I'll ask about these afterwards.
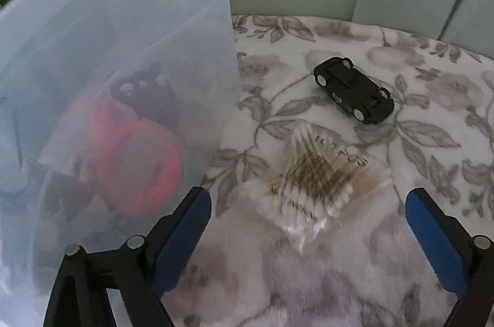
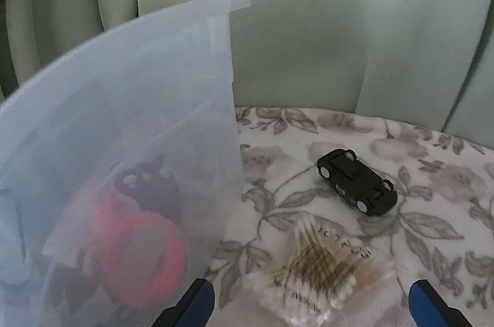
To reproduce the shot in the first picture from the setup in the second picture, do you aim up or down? down
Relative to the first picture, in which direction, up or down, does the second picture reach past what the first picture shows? up
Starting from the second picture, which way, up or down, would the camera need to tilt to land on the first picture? down
